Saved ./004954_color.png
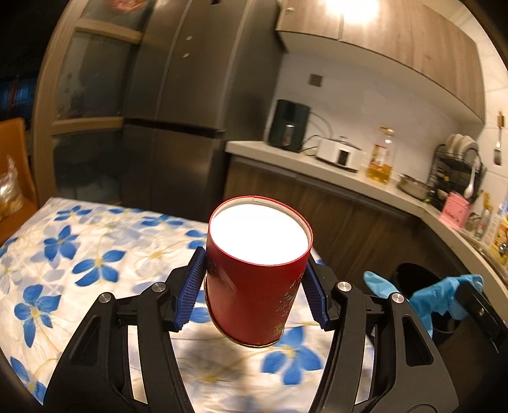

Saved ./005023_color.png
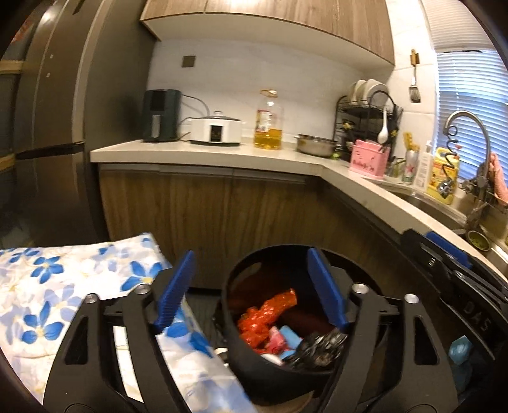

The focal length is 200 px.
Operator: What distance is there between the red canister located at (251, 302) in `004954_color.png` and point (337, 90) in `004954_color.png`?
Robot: 56.1 in or so.
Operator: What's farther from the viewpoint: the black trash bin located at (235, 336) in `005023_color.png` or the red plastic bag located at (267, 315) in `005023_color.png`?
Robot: The red plastic bag.
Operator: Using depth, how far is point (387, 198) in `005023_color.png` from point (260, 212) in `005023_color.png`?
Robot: Around 20.1 in, point to point.
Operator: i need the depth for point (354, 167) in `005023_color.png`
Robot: Around 28.3 in.
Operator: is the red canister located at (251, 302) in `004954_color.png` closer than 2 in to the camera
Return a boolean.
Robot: False
